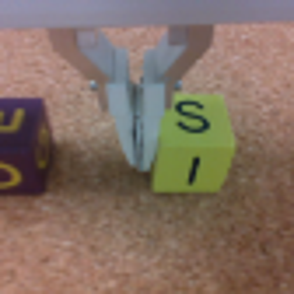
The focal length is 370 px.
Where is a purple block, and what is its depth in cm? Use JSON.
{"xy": [26, 141], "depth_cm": 15.8}
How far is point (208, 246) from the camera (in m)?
0.163
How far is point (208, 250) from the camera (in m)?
0.163
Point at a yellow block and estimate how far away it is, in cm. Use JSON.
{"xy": [197, 145], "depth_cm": 15.0}
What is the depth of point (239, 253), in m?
0.162
